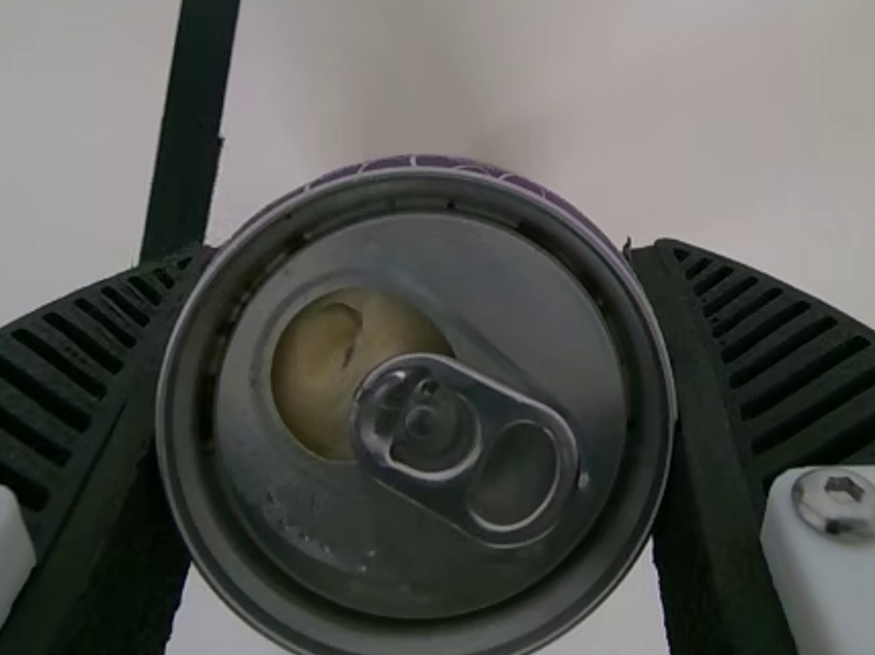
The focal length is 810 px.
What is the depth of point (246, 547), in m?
0.08
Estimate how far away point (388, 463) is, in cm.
8.3
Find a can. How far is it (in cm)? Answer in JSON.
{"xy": [419, 400], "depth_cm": 8.4}
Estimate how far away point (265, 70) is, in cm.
26.2
